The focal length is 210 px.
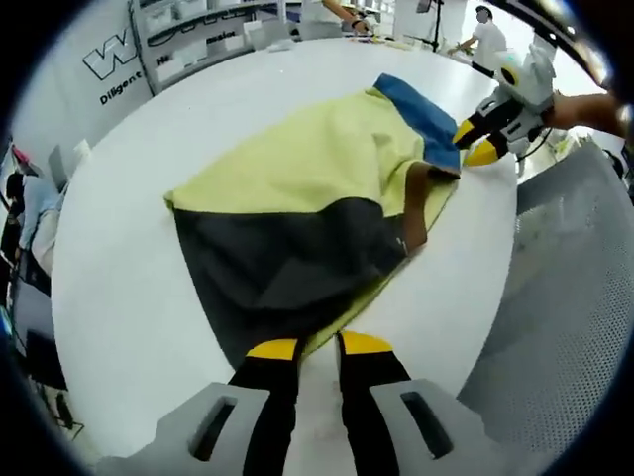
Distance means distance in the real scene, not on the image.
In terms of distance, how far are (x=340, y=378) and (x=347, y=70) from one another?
1.894ft

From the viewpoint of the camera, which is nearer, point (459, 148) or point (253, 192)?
point (253, 192)

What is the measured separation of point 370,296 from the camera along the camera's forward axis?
0.129m

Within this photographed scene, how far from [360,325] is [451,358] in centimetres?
7.4

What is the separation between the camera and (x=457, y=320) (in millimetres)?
122

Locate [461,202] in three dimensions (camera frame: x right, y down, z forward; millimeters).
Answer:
(142, -35, 177)

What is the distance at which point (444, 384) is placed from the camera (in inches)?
3.93

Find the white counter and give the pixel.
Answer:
[129, 288]

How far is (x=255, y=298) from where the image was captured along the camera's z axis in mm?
117

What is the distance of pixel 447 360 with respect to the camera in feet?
0.355

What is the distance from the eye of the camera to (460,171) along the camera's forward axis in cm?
19.6

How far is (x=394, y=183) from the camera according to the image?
17.0cm

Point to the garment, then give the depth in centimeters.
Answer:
(317, 188), 14.9 centimeters

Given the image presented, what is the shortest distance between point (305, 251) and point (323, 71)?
0.487 metres

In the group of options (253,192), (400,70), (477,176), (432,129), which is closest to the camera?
(253,192)

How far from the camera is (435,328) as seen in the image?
0.121 meters

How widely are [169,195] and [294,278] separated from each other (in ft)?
0.514

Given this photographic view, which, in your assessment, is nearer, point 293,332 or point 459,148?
point 293,332

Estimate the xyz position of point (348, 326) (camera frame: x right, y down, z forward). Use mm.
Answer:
(17, 58, 126)
